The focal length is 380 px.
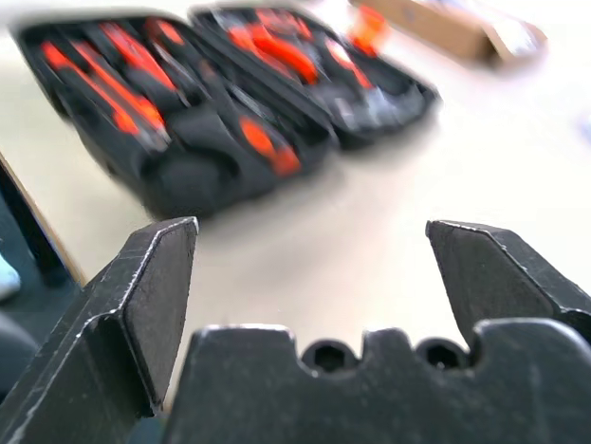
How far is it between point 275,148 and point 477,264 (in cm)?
17.5

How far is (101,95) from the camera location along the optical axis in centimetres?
24.9

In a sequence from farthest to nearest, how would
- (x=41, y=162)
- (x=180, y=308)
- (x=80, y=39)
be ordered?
1. (x=80, y=39)
2. (x=41, y=162)
3. (x=180, y=308)

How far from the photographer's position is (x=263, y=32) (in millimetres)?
352

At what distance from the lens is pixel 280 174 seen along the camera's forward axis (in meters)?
0.236

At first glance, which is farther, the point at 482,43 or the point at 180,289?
the point at 482,43

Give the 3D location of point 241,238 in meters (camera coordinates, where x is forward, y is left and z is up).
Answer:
(0.210, 0.030, -0.009)

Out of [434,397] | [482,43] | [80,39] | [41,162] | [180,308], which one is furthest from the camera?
[482,43]

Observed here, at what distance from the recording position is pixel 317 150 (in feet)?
0.837

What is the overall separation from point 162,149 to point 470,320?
0.197 meters

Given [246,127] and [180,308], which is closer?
[180,308]

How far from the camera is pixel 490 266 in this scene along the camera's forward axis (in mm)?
75

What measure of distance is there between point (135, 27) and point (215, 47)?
0.083 metres

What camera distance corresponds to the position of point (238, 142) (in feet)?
0.780

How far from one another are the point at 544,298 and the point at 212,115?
0.224m

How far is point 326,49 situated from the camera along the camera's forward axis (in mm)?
356

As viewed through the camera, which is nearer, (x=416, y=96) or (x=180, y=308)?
(x=180, y=308)

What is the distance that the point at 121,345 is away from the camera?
0.059 metres

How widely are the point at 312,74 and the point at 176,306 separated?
0.942ft

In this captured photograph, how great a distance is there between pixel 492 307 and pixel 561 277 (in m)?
0.014

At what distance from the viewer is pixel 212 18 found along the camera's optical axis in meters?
0.359

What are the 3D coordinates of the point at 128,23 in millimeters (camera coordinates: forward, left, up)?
(326, 149, 177)

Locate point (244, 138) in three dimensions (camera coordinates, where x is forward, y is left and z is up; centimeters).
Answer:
(23.8, 3.3, 5.4)
